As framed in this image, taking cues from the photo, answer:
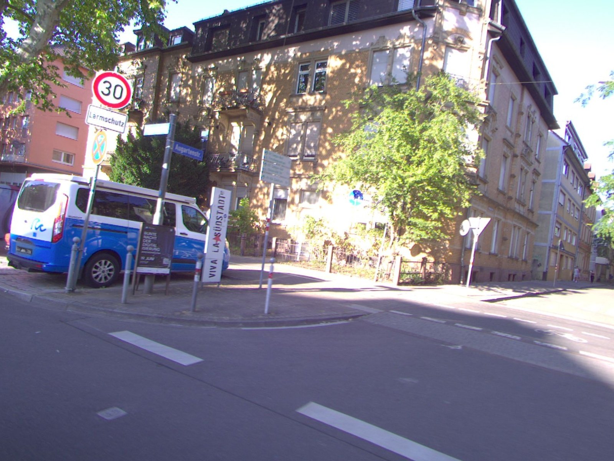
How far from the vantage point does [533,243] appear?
91.5 ft

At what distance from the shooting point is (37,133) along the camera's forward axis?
4051cm

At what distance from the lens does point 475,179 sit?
16318 millimetres

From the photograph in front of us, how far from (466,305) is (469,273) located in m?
8.15

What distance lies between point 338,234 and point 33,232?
44.6 ft

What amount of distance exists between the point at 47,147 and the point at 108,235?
1641 inches

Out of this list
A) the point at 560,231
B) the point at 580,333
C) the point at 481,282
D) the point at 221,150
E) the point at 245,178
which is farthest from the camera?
the point at 560,231

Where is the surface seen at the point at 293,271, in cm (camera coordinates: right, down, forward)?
(-53, 156, 1496)

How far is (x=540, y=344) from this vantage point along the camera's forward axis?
21.6 feet

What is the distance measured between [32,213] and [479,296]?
14052mm

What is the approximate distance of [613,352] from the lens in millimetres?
6630

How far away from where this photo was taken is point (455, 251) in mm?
17125

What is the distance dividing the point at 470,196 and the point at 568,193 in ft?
89.0

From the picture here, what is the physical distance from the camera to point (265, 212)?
22.1 m

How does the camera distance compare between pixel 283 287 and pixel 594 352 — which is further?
pixel 283 287

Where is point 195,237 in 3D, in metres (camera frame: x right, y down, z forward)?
(-2.78, 0.17, 9.62)

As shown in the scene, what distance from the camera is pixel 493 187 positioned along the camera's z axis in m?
20.2

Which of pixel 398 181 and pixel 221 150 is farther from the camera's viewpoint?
pixel 221 150

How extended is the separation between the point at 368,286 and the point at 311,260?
6913mm

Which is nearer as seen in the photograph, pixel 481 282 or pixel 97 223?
pixel 97 223

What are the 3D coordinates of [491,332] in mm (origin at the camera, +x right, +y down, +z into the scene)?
(3603, 1921, 7177)

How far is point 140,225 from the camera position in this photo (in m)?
8.35

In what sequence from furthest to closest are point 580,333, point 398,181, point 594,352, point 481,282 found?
1. point 481,282
2. point 398,181
3. point 580,333
4. point 594,352
